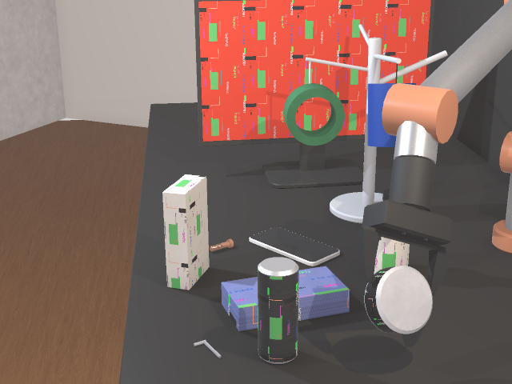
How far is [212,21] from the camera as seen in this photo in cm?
161.0

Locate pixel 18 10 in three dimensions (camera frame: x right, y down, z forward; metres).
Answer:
(-1.574, -1.203, 5.079)

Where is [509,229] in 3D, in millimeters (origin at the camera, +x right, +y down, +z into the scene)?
(445, 65, 1346)

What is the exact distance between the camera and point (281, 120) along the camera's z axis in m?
1.702

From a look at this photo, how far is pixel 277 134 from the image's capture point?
1.711 meters

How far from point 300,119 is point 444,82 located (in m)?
0.692

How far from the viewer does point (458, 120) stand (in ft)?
6.656

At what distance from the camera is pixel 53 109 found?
5529mm

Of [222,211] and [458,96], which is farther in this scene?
[222,211]

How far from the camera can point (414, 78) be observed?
1712 millimetres

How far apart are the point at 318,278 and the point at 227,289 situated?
142 mm

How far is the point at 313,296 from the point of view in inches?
43.73

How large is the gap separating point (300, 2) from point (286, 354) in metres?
0.874

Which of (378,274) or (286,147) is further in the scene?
(286,147)

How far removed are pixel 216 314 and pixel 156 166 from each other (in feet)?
2.470

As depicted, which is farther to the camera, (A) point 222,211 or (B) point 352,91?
(B) point 352,91

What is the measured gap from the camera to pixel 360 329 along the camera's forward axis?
1.093 m
